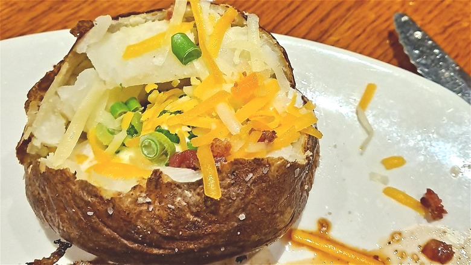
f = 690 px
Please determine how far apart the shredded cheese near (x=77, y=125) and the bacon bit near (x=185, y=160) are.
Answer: Estimated: 3.7 cm.
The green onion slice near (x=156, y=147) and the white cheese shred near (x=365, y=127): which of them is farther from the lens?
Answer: The white cheese shred, I'd say.
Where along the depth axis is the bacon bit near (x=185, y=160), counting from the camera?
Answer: About 20.4 cm from the camera.
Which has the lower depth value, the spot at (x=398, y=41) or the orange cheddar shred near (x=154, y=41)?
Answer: The orange cheddar shred near (x=154, y=41) is closer.
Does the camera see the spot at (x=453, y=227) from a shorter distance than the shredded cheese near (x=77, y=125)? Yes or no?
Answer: No
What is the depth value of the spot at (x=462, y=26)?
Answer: It's roughly 30.9 cm from the lens.
